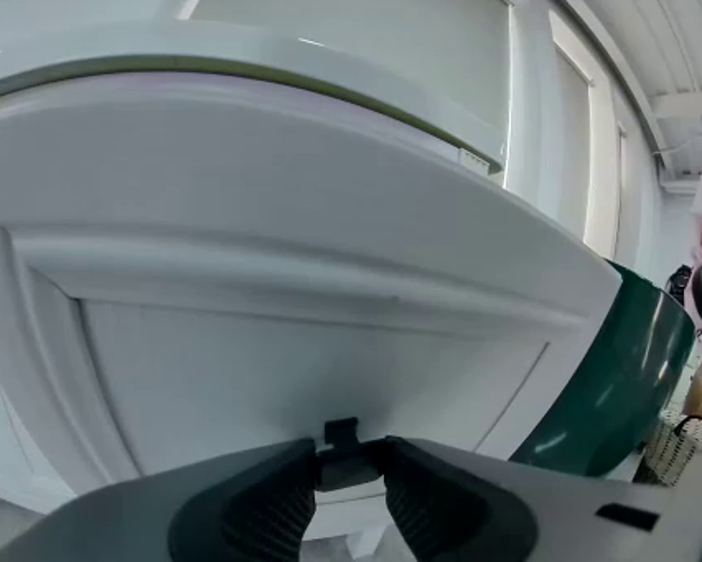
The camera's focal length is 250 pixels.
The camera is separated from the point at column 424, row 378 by 9.9 cm.
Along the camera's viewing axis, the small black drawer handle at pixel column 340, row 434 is 9.1 cm out.
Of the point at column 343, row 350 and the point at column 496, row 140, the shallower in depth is the point at column 343, row 350.
